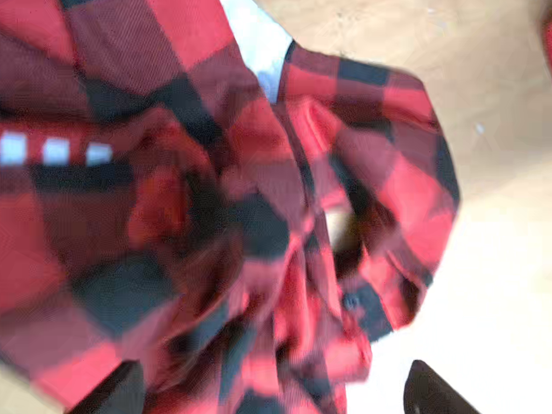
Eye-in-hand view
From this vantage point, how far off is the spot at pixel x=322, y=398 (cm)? Roughly 22.1 cm.
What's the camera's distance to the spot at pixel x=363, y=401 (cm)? Roughly 24.6 cm.
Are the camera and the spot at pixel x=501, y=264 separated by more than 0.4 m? Nope.
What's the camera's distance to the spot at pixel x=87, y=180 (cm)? Roughly 16.4 cm.
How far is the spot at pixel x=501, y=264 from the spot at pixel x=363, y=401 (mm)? Roughly 154 mm.
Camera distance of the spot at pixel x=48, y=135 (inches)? Roughly 6.2 in.
